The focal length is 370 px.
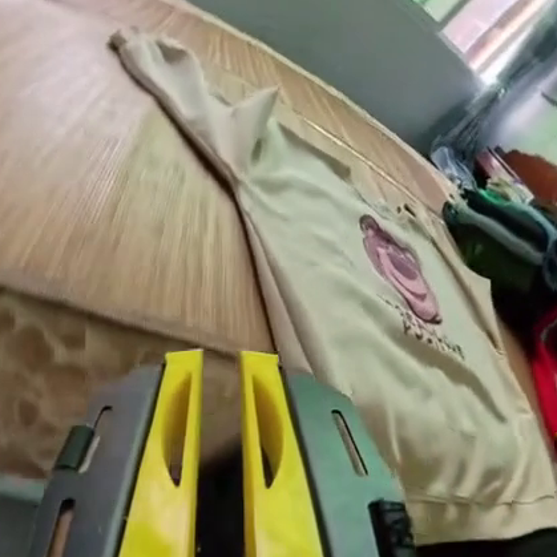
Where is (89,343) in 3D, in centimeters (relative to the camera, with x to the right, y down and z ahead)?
(-13.2, 4.2, 23.8)

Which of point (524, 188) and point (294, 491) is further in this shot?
point (524, 188)

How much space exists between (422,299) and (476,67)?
2.475 m

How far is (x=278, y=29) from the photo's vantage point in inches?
76.47

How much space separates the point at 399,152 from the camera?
1.574 metres

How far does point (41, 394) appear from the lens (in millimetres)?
220

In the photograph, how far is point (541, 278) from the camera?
43.20 inches

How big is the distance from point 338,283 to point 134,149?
0.290 meters

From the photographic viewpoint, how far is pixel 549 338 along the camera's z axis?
3.582 ft

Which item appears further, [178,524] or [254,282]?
[254,282]

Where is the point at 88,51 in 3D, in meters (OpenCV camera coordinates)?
(-0.297, -0.405, 0.538)

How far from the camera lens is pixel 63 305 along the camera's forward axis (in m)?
0.233

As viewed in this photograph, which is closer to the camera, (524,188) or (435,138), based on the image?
(524,188)

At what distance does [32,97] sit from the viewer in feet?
1.198

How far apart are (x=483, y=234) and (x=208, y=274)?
40.85 inches

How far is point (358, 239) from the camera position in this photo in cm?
61.1

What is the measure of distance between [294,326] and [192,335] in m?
0.113

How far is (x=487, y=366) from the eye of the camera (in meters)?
0.669

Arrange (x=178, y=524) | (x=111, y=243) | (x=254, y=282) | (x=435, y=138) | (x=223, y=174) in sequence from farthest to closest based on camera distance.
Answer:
(x=435, y=138) → (x=223, y=174) → (x=254, y=282) → (x=111, y=243) → (x=178, y=524)

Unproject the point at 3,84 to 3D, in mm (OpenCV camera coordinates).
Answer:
(-313, -257, 353)

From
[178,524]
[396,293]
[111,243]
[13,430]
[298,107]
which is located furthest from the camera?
[298,107]

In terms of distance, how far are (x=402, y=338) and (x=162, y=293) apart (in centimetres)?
33.6

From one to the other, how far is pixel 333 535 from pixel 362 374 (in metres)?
0.334
